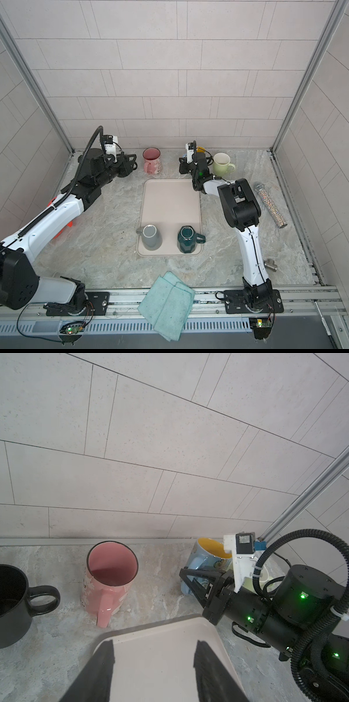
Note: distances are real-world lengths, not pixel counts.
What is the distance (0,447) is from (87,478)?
14.3cm

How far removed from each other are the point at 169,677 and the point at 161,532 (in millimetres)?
353

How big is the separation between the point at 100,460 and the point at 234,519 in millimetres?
482

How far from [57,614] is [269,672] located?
1.476 feet

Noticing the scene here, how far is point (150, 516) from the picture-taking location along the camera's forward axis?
536 millimetres

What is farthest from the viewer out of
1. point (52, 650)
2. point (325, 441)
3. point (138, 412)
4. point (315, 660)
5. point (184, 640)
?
point (325, 441)

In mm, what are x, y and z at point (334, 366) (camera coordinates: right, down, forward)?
(311, -297, 436)

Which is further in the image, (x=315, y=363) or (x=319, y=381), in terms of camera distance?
(x=319, y=381)

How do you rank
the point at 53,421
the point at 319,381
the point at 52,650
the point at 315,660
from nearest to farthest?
1. the point at 315,660
2. the point at 52,650
3. the point at 53,421
4. the point at 319,381

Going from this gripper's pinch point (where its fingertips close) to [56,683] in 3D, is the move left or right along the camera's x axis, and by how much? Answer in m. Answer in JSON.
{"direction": "left", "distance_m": 0.163}

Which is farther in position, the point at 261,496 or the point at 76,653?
the point at 261,496

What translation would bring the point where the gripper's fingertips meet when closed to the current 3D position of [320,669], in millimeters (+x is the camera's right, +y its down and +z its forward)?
(175, 98, 142)

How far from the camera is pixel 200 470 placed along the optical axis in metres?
0.493

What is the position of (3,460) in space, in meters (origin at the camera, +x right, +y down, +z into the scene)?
(-0.291, -0.108, 0.310)

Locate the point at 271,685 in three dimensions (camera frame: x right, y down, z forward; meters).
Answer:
(0.198, 0.305, 0.411)

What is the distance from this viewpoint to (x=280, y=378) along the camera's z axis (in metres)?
0.408

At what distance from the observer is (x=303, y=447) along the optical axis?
568 millimetres

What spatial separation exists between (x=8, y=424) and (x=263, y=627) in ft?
1.570

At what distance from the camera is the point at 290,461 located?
23.22 inches

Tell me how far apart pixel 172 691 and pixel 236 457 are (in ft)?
1.594

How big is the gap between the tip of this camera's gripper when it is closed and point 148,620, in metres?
0.322

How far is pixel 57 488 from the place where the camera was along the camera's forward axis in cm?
38.1

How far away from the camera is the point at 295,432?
52.0cm

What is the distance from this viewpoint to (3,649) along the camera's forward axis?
0.846 feet

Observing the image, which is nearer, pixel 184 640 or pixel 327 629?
pixel 327 629

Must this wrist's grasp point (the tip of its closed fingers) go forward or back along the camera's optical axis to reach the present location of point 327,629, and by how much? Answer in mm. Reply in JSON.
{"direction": "forward", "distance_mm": 150}

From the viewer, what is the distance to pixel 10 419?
0.921 feet
